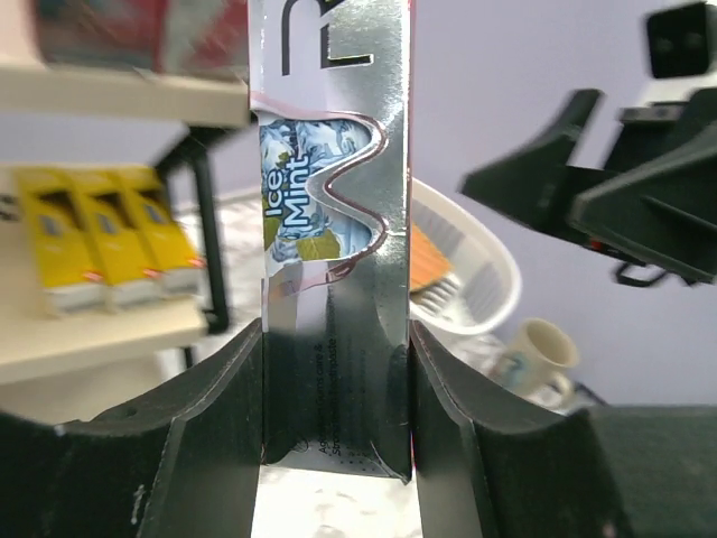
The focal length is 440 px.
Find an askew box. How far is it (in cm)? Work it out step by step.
Pixel: (329, 66)
Edge pixels: (264, 239), (408, 239)
Size in pixels = 408 - 264 = 144 px
True size: about 4.0 cm
Distance = focal length * true size / size in pixels = 440 * 4.0 / 144 = 12.2 cm
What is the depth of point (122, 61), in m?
0.197
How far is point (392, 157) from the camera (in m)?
0.114
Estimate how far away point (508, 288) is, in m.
0.729
